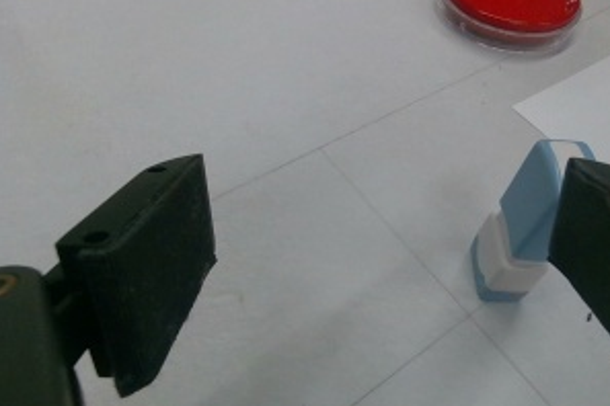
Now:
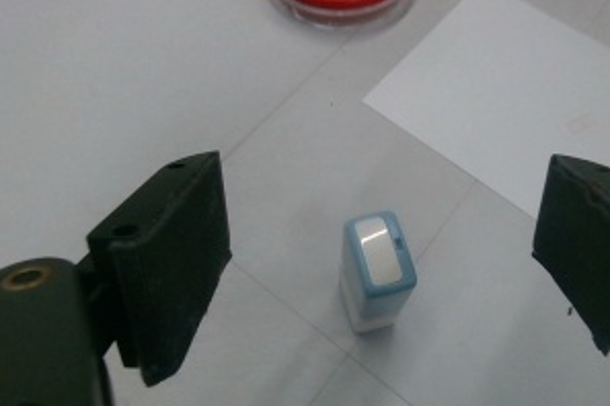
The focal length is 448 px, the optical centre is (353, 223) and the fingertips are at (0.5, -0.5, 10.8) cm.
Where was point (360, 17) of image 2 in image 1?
[520, 40]
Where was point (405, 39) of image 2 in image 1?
[558, 70]
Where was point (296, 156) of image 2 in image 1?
[444, 135]
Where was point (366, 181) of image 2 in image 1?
[508, 170]
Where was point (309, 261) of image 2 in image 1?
[443, 222]
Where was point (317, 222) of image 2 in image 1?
[456, 192]
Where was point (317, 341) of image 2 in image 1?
[439, 294]
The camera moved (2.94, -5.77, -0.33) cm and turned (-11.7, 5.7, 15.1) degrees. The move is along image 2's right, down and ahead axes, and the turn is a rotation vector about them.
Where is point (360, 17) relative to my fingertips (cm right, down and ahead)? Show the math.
Same point in image 1: (520, 40)
Lens distortion: small
Corrected for the turn = (520, 40) rotated by (11.7, -5.7, -15.1) degrees = (418, -107)
Disparity in y = -107 - 17 = -124 px
Pixels from centre = -107 - 223 = -330 px
Depth = (focal length * move down - pixels from centre * move ahead) / disparity = (448 * (-5.77) - (-330) * (-0.33)) / (-124) = (-2584.96 - 108.9) / (-124) = -2693.86 / (-124) = 21.7 cm
Right of the camera = (x - centre x) * depth / focal length = (360 - 353) * 21.7 / 448 = 0.3 cm
Down from the camera = (y - centre y) * depth / focal length = (17 - 223) * 21.7 / 448 = -10.0 cm
From the fingertips = (right, down, depth) - fingertips = (0.3, -10.0, 21.7) - (0.5, -0.5, 10.8) = (-0.2, -9.5, 10.9) cm
Would the fingertips close on that exact spot? no
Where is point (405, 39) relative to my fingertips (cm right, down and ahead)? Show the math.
Same point in image 1: (558, 70)
Lens distortion: small
Corrected for the turn = (558, 70) rotated by (11.7, -5.7, -15.1) degrees = (464, -80)
Disparity in y = -80 - 39 = -119 px
Pixels from centre = -80 - 223 = -303 px
Depth = (focal length * move down - pixels from centre * move ahead) / disparity = (448 * (-5.77) - (-303) * (-0.33)) / (-119) = (-2584.96 - 99.99) / (-119) = -2684.95 / (-119) = 22.6 cm
Right of the camera = (x - centre x) * depth / focal length = (405 - 353) * 22.6 / 448 = 2.6 cm
Down from the camera = (y - centre y) * depth / focal length = (39 - 223) * 22.6 / 448 = -9.3 cm
From the fingertips = (right, down, depth) - fingertips = (2.6, -9.3, 22.6) - (0.5, -0.5, 10.8) = (2.1, -8.8, 11.8) cm
Would the fingertips close on that exact spot? no
